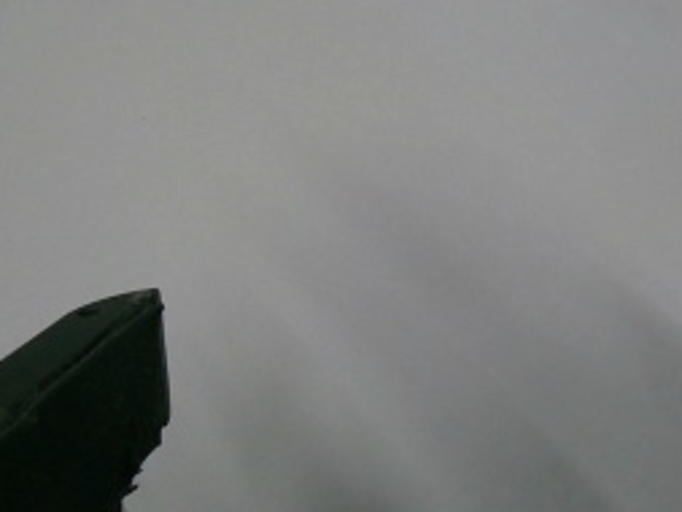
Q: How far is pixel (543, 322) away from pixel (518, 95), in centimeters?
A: 8.2 cm
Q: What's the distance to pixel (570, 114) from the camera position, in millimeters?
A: 179 mm
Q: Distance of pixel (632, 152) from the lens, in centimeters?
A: 16.8 cm
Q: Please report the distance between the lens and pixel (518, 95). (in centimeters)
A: 18.6 cm
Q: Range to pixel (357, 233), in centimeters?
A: 16.3 cm
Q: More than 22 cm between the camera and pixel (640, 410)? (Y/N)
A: N
